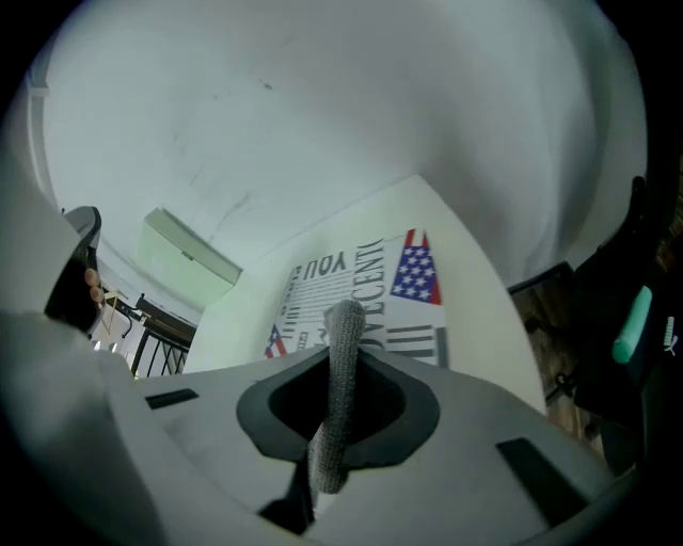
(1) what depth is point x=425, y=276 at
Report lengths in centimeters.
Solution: Roughly 10.9 cm
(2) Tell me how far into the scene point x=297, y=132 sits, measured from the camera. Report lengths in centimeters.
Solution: Roughly 20.9 cm
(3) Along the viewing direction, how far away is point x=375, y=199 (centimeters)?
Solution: Roughly 26.9 cm
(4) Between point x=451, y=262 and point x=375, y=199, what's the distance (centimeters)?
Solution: Roughly 18.5 cm
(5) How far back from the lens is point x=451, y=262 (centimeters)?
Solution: Roughly 13.4 cm
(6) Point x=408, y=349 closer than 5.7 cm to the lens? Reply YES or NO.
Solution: NO
